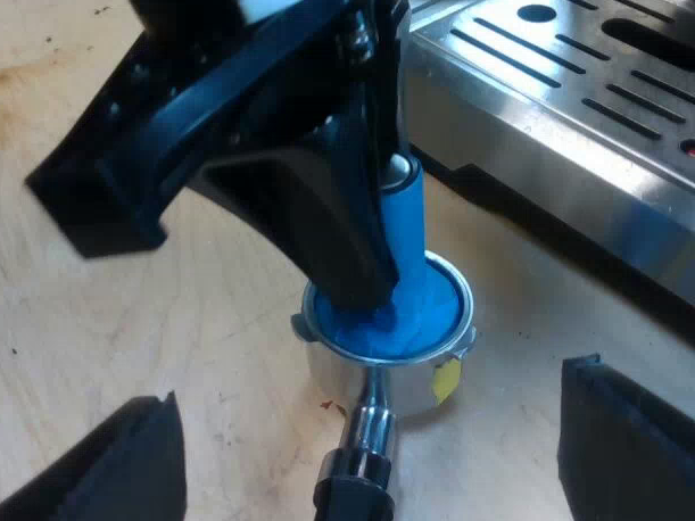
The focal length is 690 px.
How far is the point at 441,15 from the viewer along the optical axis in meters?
0.345

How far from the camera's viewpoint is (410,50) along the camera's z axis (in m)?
0.328

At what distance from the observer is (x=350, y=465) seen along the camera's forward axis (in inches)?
8.32

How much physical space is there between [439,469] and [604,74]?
17.9 cm

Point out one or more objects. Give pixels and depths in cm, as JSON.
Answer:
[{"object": "little yellow tag", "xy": [445, 379], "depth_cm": 23.8}, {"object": "espresso machine", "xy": [577, 123], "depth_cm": 27.6}]

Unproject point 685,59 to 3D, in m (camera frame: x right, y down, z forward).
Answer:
(0.147, -0.088, 0.304)

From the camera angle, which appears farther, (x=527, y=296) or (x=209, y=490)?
(x=527, y=296)

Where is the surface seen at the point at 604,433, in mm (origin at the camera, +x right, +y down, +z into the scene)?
(35, 24, 95)

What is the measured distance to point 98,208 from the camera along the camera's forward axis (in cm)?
12.5

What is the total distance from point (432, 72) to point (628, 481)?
0.832 ft

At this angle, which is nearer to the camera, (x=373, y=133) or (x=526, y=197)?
(x=373, y=133)

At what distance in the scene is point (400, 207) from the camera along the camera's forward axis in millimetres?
199

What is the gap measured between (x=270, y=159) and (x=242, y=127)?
17 mm

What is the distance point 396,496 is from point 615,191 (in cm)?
13.5

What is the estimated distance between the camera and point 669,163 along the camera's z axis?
0.255 m

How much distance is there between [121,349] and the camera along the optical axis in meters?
0.287

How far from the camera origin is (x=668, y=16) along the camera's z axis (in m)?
0.327
